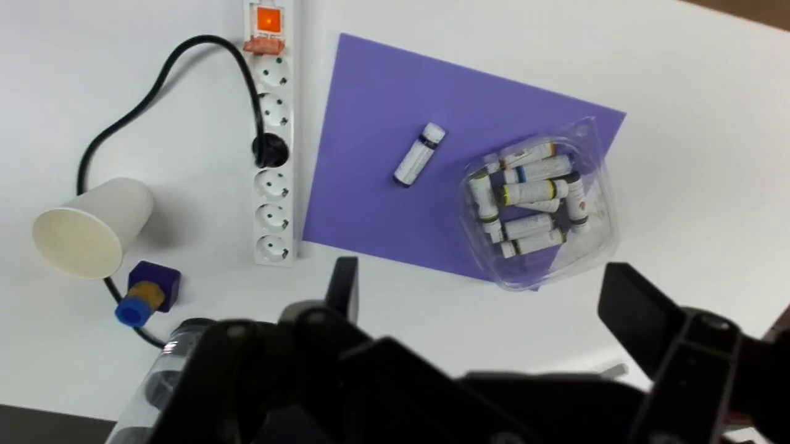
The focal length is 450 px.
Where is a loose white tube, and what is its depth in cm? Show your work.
Pixel: (419, 155)
Endpoints: (400, 183), (438, 125)
Size in pixels = √((438 − 400)² + (183 − 125)²) = 69 px
True size ≈ 7.8 cm
Depth = focal length × true size ÷ size in pixels = 450 × 7.8 ÷ 69 = 50.9 cm
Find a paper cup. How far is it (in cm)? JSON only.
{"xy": [123, 203], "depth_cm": 49.7}
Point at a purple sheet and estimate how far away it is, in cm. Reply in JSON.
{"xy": [382, 197], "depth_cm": 56.0}
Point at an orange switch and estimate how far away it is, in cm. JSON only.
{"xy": [268, 19], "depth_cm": 42.6}
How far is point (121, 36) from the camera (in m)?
0.464
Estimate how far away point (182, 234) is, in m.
0.581
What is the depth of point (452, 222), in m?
0.579
